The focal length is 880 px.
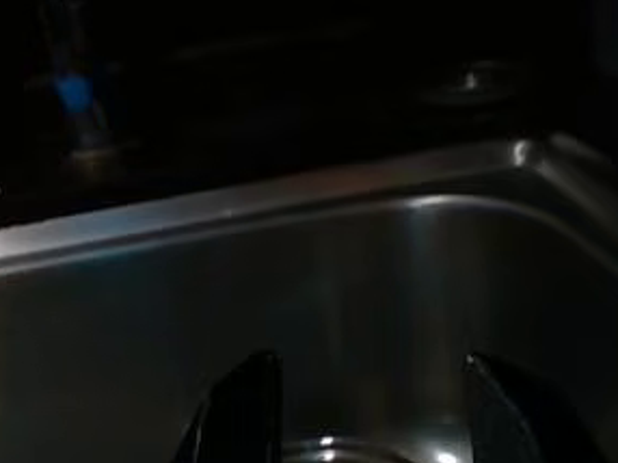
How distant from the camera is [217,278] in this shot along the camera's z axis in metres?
0.479

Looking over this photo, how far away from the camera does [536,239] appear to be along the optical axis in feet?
1.433

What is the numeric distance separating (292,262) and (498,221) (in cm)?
11.2

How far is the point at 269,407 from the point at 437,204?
1.282 feet

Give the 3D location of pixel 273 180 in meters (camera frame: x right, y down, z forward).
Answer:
(-0.021, -0.028, 0.495)

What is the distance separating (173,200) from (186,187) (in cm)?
1.3

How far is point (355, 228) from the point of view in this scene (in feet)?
1.570

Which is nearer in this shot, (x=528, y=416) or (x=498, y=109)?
(x=528, y=416)

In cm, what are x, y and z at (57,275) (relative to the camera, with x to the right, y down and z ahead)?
(-13.7, 2.4, 47.0)

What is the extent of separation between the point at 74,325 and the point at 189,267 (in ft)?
0.235

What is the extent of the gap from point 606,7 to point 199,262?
0.301 meters

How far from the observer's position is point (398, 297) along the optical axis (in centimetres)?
48.4

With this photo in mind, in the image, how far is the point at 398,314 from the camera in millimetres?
487

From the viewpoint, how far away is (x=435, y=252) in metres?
0.476

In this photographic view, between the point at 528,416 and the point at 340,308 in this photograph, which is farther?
the point at 340,308

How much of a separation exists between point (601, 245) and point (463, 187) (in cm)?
10.7

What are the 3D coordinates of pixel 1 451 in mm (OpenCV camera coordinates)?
(-178, 126, 494)

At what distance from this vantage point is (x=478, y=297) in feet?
1.543

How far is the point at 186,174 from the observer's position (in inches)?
20.01

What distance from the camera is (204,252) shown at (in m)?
0.475

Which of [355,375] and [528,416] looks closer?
[528,416]
